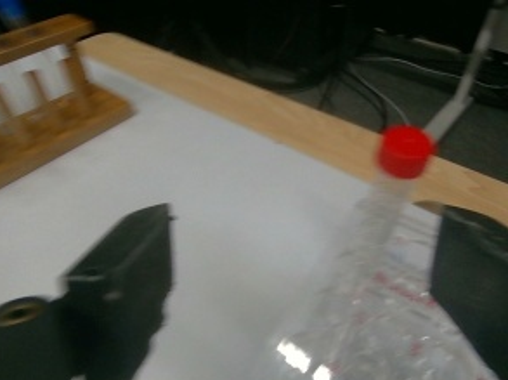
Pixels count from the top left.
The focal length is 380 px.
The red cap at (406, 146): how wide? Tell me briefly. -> The width across the red cap at (406, 146) works out to 0.020 m.
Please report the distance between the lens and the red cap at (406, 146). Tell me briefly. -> The camera is separated from the red cap at (406, 146) by 0.143 m.
